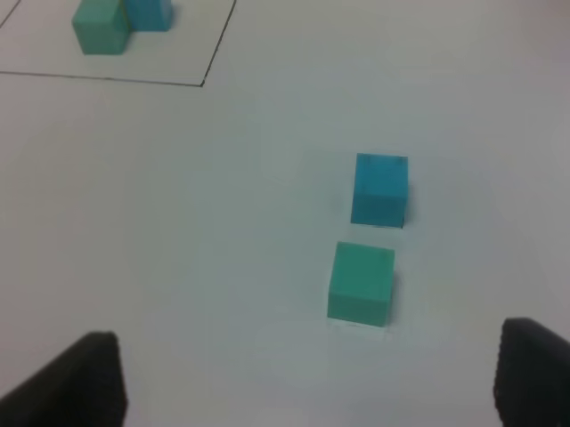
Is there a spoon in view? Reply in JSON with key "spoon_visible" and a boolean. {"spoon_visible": false}
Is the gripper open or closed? It is open.
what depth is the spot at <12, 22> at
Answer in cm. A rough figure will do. Estimated at 62 centimetres.
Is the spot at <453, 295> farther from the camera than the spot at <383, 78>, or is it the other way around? the spot at <383, 78>
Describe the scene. Blue and teal-green blocks sit on a pale surface, with one pair near the middle right and another pair at the top left inside a dark-outlined area. Two dark, blurry gripper fingers show at the lower left and right edges.
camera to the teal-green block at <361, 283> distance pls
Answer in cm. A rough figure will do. That's 36 centimetres.
